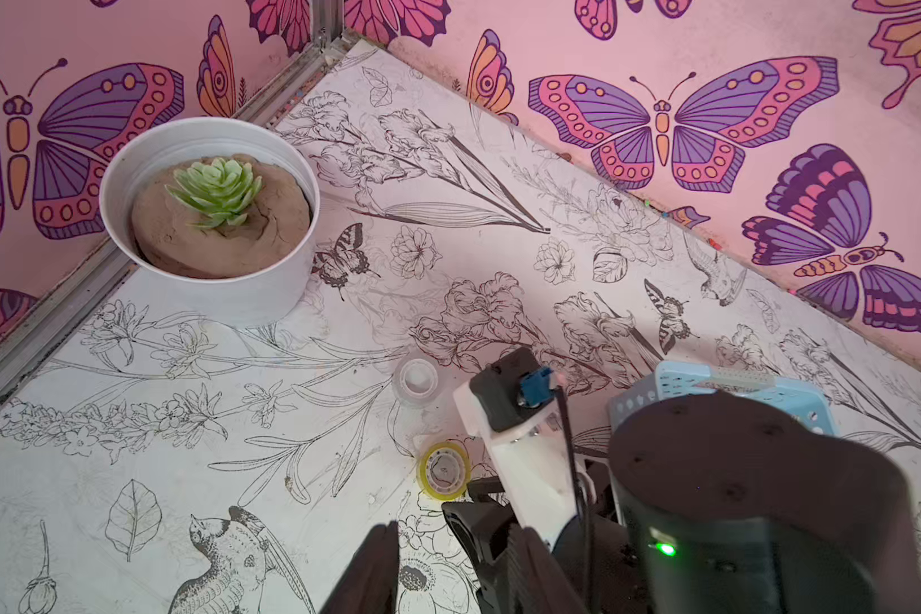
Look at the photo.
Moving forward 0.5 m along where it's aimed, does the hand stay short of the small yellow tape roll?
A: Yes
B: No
B: No
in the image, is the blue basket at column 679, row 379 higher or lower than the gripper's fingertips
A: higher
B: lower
A: higher
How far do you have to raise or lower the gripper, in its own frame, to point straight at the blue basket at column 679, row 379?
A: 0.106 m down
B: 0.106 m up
A: 0.106 m down
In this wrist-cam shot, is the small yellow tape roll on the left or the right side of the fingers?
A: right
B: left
B: left
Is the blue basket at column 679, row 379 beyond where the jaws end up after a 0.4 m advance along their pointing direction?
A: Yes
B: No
B: No
